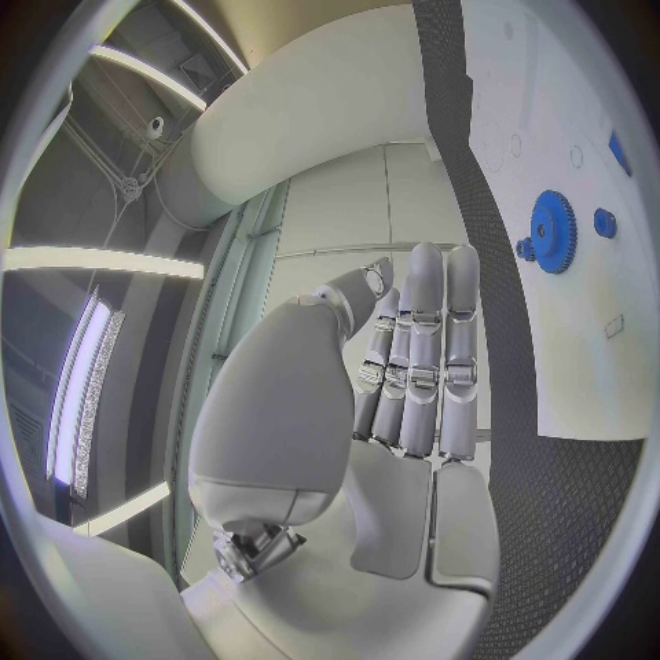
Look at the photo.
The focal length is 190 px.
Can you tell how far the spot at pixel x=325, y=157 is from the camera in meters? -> Around 1.15 m
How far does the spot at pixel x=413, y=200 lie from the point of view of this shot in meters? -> Around 1.15 m
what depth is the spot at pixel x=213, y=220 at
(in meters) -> Around 1.73 m
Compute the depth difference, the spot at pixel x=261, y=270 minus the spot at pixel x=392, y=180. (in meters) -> Around 0.70 m
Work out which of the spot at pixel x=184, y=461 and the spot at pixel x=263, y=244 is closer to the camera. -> The spot at pixel x=184, y=461
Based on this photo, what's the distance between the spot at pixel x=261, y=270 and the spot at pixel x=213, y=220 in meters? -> Around 0.76 m
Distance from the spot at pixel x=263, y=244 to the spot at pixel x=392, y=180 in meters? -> Around 1.55 m
